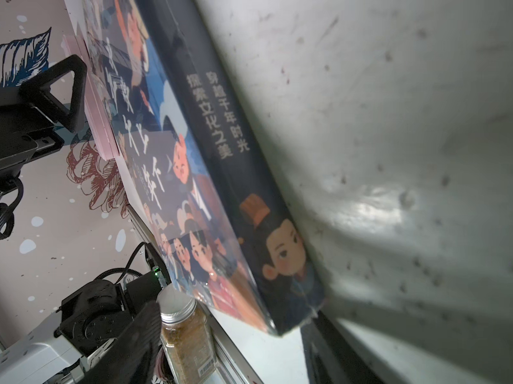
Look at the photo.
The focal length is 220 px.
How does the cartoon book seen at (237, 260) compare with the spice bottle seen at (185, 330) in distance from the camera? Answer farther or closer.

closer

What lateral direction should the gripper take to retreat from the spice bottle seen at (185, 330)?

right

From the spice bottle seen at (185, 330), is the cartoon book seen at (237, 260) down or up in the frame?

up

